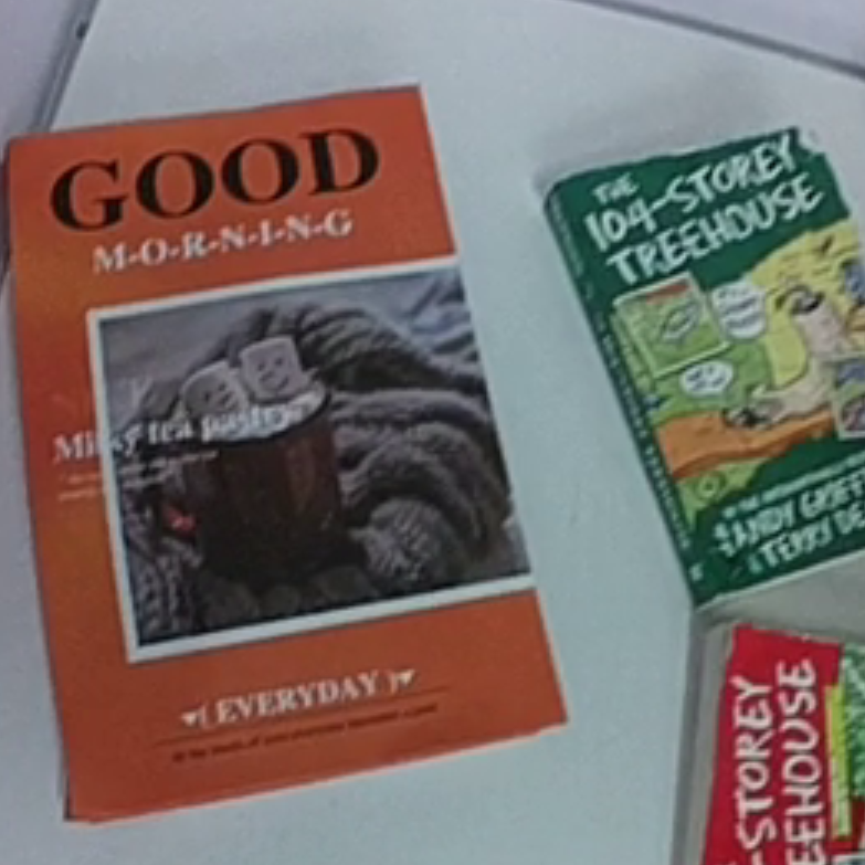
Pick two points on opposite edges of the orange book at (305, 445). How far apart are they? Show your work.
Actual size ≈ 17.2 cm
Endpoints: (31, 482), (494, 421)
Size in pixels = √((494 − 31)² + (482 − 421)²) = 467 px
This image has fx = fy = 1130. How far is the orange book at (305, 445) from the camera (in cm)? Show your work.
Distance = focal length × actual size ÷ size in pixels = 1130 × 17.2 ÷ 467 = 41.6 cm
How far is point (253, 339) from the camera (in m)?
0.405
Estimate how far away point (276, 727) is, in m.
0.370
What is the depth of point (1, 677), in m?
0.385
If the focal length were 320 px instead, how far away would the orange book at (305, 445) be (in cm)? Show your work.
Distance = focal length × actual size ÷ size in pixels = 320 × 17.2 ÷ 467 = 11.8 cm
